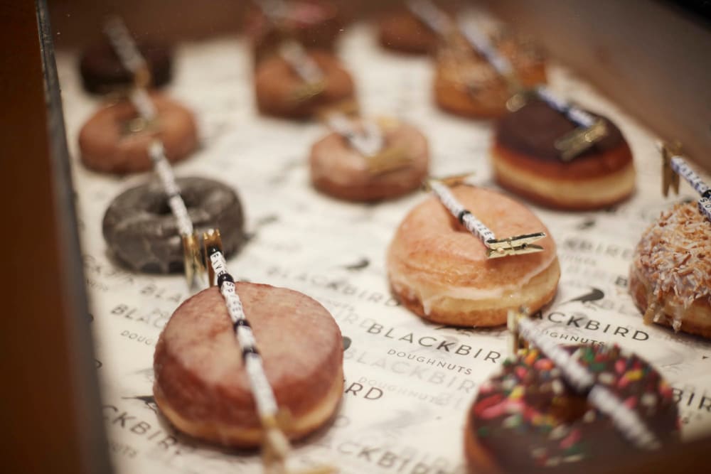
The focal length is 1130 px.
Question: Find the distance between the gold metal clip at (514, 245) and the camera. Use centimetres. No need to be exact. Digits only.
Answer: 55

Question: Looking at this photo, is the chocolate glazed doughnut at (547, 166) farther from the camera than the surface at (709, 93)?
Answer: Yes.

Question: The surface at (579, 226) is how far from the camera, in centimetres? No need to be exact. Digits only.
Answer: 64

Question: Does the surface at (648, 343) fall at a range of less than 80 centimetres from the camera?
Answer: Yes.

